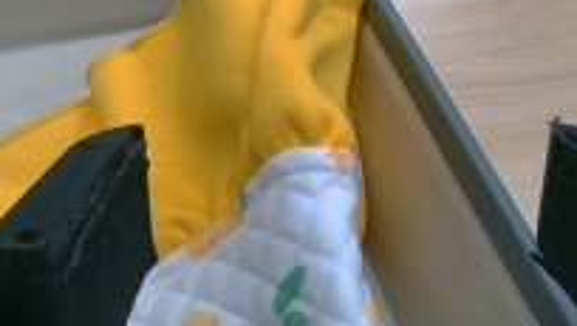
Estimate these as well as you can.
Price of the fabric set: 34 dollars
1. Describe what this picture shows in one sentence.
A yellow fabric item and a white quilted fabric with a colorful print lie in a light-colored container, with dark gripper fingers at the edges of the view.
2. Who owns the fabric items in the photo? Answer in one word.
Unknown
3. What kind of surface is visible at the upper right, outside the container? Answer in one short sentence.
It is a light surface with a wood-grain look.
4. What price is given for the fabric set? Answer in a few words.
34 dollars
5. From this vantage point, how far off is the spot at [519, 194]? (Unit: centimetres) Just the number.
27.0
